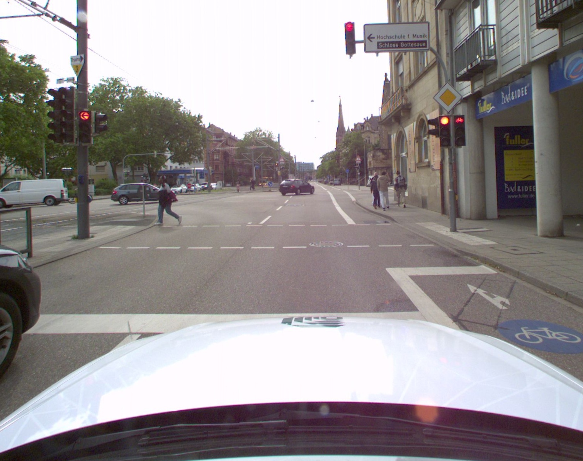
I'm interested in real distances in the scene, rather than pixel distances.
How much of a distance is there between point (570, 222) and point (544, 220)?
2714 mm

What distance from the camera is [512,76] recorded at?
30.4 feet

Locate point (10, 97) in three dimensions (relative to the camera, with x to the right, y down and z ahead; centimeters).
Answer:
(-2851, -1342, 3778)

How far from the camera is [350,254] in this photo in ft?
24.4

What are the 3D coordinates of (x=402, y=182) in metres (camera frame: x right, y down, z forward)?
(5.18, -2.20, 17.09)

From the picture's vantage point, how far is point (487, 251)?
22.8 feet

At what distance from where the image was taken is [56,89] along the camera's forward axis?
9021 mm

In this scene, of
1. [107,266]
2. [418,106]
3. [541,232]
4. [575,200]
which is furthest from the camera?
[418,106]

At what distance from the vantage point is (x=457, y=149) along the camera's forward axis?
1216 centimetres

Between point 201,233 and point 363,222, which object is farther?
point 363,222

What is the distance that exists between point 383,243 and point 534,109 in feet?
15.0

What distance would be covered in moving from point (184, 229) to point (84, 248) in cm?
346

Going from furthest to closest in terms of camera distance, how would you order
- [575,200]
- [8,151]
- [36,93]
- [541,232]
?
1. [8,151]
2. [36,93]
3. [575,200]
4. [541,232]

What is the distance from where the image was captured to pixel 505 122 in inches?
454

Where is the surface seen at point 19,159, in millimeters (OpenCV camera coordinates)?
(-51784, -13664, 72610)

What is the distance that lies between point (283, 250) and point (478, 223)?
639 cm

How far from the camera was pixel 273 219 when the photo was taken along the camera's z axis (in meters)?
14.4

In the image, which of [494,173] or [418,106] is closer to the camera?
[494,173]

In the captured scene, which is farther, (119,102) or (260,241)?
(119,102)

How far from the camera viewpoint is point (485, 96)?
34.8 ft

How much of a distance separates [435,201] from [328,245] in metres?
7.66

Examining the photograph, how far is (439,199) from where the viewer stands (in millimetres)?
13834

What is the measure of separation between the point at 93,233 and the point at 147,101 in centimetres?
6090
